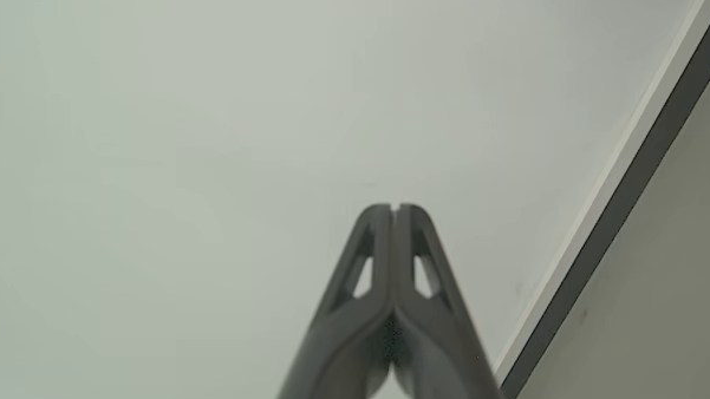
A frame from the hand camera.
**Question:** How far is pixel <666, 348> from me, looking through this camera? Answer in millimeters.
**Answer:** 668 millimeters

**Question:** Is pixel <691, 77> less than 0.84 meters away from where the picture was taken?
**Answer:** yes

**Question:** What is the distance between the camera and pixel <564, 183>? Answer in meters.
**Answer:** 0.748 meters

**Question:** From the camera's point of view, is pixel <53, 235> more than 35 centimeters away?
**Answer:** yes

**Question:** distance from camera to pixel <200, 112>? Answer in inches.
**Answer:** 27.0 inches

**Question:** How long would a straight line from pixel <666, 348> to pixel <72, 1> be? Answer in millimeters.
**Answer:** 772 millimeters

